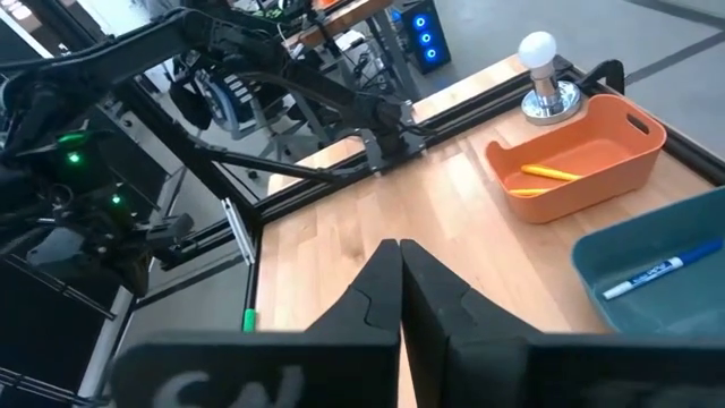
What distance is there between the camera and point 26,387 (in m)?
1.88

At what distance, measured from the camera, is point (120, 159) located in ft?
10.37

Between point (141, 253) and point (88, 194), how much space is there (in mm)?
89

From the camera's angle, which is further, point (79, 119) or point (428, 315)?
point (79, 119)

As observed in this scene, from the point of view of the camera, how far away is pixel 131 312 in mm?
2491

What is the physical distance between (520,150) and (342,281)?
37.0cm

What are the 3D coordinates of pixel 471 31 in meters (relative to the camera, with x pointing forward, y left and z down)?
(3.000, -0.941, -1.419)

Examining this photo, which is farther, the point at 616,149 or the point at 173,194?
the point at 173,194

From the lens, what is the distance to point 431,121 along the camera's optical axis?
81.2cm

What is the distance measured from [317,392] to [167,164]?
416.7cm

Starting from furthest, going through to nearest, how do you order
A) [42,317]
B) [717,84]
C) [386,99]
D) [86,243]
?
[42,317] → [717,84] → [386,99] → [86,243]

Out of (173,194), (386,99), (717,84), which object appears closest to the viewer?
(386,99)

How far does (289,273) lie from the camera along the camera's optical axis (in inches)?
27.95

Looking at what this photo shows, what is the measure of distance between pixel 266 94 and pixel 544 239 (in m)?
2.01

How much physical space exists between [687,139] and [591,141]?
116 millimetres

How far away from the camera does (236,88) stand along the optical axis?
2.14 m

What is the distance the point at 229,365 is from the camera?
33 millimetres

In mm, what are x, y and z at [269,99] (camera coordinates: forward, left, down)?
(2245, 547, -639)

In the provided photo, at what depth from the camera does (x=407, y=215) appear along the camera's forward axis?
674mm

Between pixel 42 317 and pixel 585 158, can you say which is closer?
pixel 585 158

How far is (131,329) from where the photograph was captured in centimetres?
238.9

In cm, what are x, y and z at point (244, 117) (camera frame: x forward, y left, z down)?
(226.8, 70.7, -53.3)

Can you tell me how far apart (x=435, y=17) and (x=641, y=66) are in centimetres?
137.6
